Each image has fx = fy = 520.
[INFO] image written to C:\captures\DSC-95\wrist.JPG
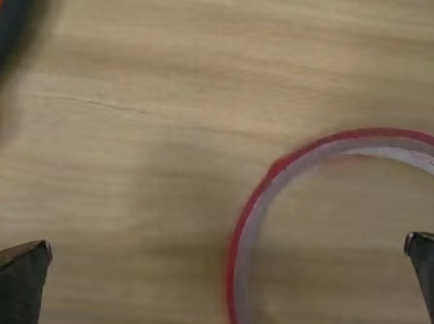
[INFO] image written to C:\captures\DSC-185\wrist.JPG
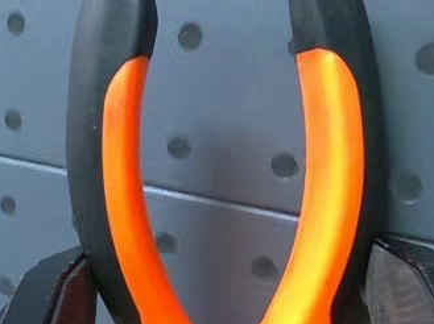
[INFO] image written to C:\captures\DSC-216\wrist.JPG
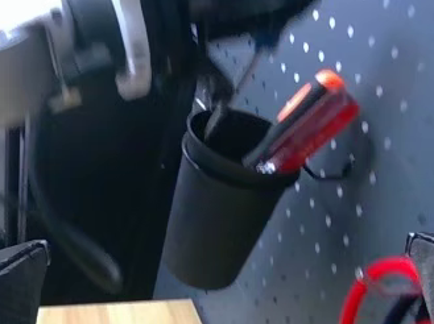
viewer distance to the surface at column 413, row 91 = 30.6 centimeters
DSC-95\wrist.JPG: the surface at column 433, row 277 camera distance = 9.8 centimeters
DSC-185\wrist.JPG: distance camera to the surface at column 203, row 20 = 12.3 centimeters
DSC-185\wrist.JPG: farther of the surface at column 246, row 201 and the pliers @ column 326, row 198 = The surface at column 246, row 201
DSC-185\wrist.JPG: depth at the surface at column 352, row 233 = 9.2 centimeters
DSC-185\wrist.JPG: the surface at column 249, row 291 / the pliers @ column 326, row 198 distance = 4.2 centimeters
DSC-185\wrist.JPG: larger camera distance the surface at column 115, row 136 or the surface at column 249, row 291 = The surface at column 249, row 291
